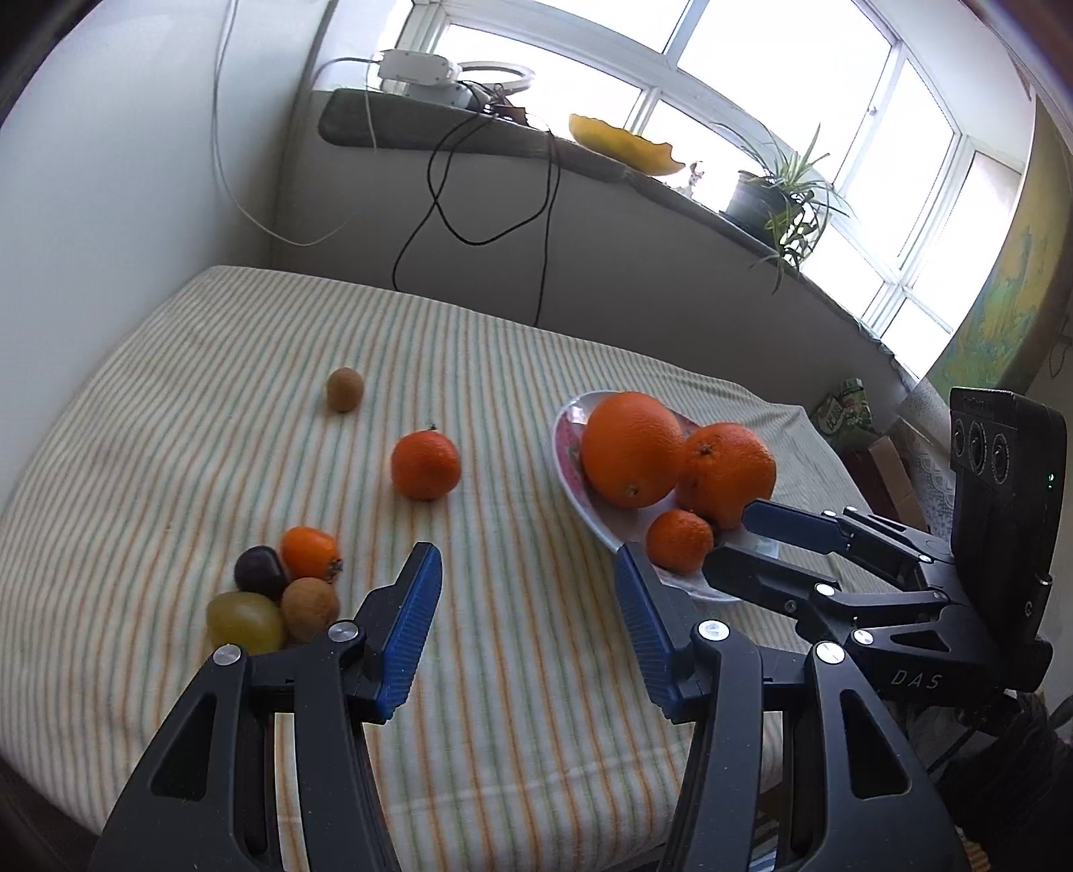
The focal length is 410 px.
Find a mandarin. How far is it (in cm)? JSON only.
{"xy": [425, 465], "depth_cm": 19.5}
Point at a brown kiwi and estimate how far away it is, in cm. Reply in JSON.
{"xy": [345, 389], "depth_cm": 22.8}
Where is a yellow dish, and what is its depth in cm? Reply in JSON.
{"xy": [627, 144], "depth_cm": 45.3}
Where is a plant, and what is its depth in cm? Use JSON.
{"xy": [791, 192], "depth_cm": 49.6}
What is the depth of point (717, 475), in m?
0.24
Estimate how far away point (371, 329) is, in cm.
30.1
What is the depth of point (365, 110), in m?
0.36
